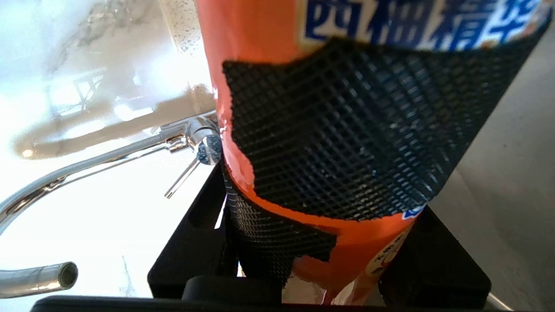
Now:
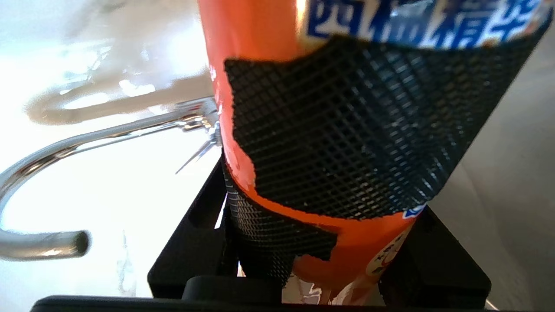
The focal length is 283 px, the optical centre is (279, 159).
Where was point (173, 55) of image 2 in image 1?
[155, 79]
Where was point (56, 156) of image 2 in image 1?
[45, 189]
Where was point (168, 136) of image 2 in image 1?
[158, 158]
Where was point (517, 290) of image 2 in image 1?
[520, 282]
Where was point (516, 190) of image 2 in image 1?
[505, 181]
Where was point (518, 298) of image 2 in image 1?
[523, 291]
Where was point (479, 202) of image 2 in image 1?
[471, 196]
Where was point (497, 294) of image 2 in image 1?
[501, 288]
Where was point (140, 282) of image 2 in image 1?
hidden
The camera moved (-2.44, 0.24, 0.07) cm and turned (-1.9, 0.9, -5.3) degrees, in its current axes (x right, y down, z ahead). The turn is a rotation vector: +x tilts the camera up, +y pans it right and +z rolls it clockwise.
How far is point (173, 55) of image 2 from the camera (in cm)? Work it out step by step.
Match in image 1: (155, 79)
Lens distortion: small
With the camera's turn undone = (155, 79) rotated by (1.9, -0.9, 5.3) degrees = (157, 57)
Shift in x = 157 - 173 = -16 px
Pixels from centre = 157 - 279 = -122 px
Depth = (focal length * move right - pixels from centre * move ahead) / shift = (283 * (-2.44) - (-122) * 0.07) / (-16) = (-690.52 - (-8.54)) / (-16) = -681.98 / (-16) = 42.6 cm
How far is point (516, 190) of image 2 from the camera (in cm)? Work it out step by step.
Match in image 1: (505, 181)
Lens distortion: small
With the camera's turn undone = (505, 181) rotated by (1.9, -0.9, 5.3) degrees = (495, 192)
Shift in x = 495 - 516 = -21 px
Pixels from centre = 495 - 279 = 216 px
Depth = (focal length * move right - pixels from centre * move ahead) / shift = (283 * (-2.44) - 216 * 0.07) / (-21) = (-690.52 - 15.12) / (-21) = -705.64 / (-21) = 33.6 cm
